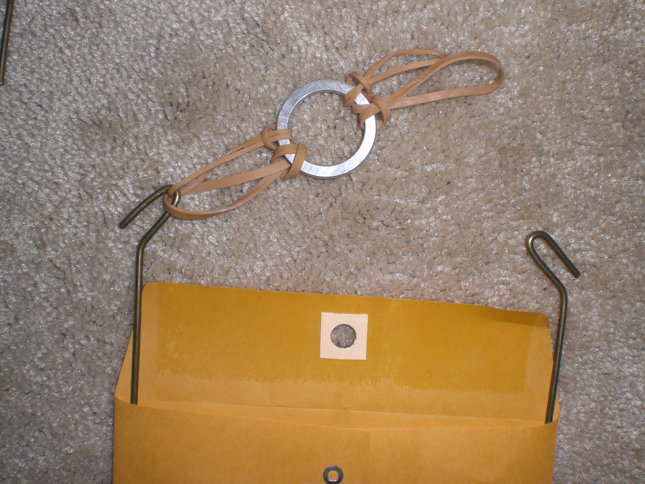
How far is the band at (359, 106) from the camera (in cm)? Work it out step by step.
Edges: (175, 215), (470, 50)
Physical size: about 12.2 cm
Size in the image = sqrt((470 - 175)^2 + (215 - 50)^2) = 338 px
Focal length: about 710 px
Distance from the camera = focal length * physical size / size in the image = 710 * 12.2 / 338 = 25.6 cm
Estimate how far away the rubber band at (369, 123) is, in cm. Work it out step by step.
Edges: (174, 216), (469, 52)
Physical size: about 12.2 cm
Size in the image = sqrt((469 - 174)^2 + (216 - 52)^2) = 338 px
Distance from the camera = focal length * physical size / size in the image = 710 * 12.2 / 338 = 25.6 cm
